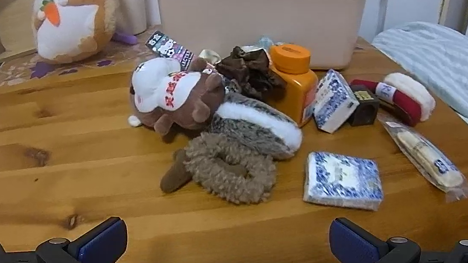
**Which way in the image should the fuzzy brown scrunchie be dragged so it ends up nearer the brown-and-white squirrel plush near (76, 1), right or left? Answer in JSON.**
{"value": "left"}

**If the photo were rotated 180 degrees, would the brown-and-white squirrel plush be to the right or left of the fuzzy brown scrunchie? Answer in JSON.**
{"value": "right"}

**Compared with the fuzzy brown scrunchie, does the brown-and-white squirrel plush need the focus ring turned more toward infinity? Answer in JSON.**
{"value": "yes"}

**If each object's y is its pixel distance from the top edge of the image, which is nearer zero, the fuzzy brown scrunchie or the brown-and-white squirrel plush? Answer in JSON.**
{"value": "the brown-and-white squirrel plush"}

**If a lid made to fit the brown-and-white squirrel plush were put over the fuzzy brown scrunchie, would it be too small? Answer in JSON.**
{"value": "no"}

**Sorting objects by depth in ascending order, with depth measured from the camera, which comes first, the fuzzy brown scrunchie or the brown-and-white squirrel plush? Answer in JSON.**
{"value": "the fuzzy brown scrunchie"}

